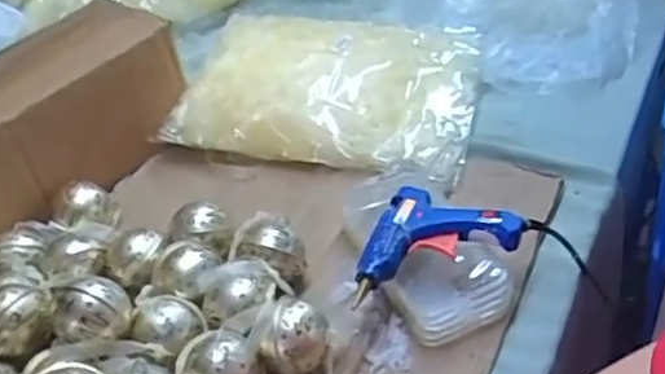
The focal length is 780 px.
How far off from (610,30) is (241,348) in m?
0.61

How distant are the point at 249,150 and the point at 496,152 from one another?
246 mm

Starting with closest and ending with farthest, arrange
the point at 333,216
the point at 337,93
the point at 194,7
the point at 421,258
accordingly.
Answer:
1. the point at 421,258
2. the point at 333,216
3. the point at 337,93
4. the point at 194,7

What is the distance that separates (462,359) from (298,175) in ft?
0.88

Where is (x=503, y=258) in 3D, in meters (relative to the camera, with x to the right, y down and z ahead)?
(0.135, 0.056, 0.610)

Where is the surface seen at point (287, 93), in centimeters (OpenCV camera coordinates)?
(-4.4, -9.3, 77.7)

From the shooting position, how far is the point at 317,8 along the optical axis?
105.7cm

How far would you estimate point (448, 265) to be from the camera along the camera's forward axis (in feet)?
2.02

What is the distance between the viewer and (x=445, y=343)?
23.42 inches

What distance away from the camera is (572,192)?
721mm

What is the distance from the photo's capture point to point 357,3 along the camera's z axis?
1.05 meters

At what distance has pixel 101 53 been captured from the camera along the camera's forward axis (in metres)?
0.76

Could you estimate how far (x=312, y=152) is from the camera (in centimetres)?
76.8

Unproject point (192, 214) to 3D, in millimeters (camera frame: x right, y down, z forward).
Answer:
(-121, 23, 672)

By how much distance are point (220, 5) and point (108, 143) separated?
0.33 m

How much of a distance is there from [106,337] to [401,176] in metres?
0.29

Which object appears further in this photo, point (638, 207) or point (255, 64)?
point (638, 207)

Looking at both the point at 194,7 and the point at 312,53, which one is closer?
the point at 312,53

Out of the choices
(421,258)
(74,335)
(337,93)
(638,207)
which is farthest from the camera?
(638,207)

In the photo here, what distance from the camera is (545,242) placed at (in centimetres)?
65.9

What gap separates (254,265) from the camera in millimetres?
614

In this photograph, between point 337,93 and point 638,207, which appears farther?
point 638,207

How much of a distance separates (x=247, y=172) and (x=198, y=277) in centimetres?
18.9
